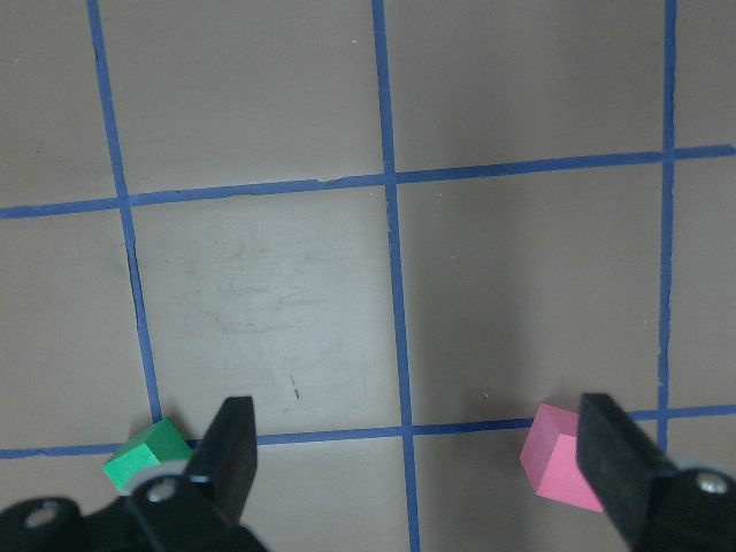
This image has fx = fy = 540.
Tell me the distance from the viewpoint to the surface at (360,216).
[A] 0.966 metres [B] 0.115 metres [C] 0.475 metres [D] 0.234 metres
C
Distance of the surface at (625,240) from the lens?
[A] 0.262 metres [B] 0.474 metres [C] 0.145 metres
B
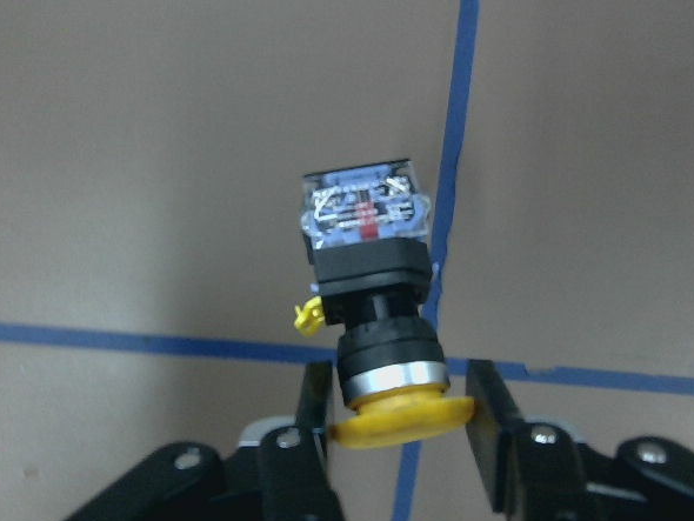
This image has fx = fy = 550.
Tell me the distance from the viewpoint to the surface at (656,518).
[A] 0.163 metres [B] 0.094 metres
B
Distance of the surface at (139,415) from the lens?
[A] 0.443 metres [B] 0.099 metres [C] 0.269 metres [D] 0.164 metres
C
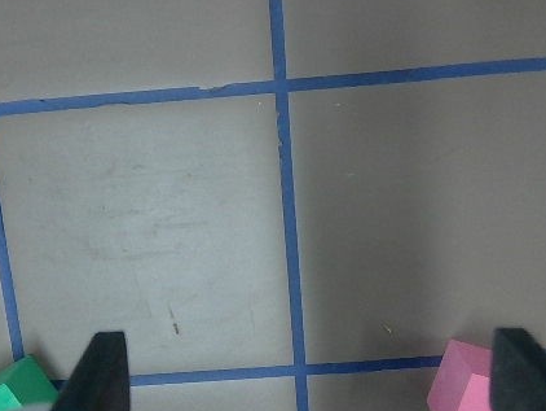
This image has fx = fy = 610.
Tell me the distance from the viewpoint to the surface at (73,52).
[A] 1.464 metres [B] 0.463 metres [C] 0.261 metres [D] 0.824 metres
B
Distance of the surface at (42,141) from the lens?
[A] 0.214 metres [B] 0.320 metres [C] 0.478 metres
C
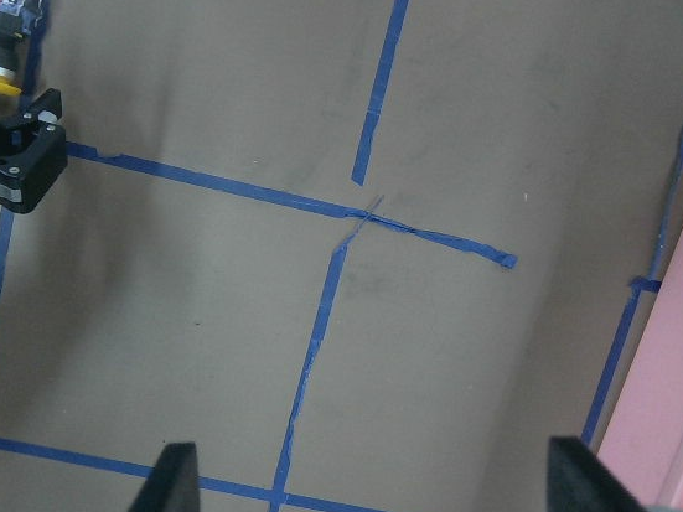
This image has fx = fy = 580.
Tell me the distance from the viewpoint to the surface at (81,86).
[A] 0.618 metres [B] 0.403 metres [C] 0.949 metres
B
Distance of the surface at (25,407) from the lens?
[A] 0.614 metres [B] 0.437 metres
B
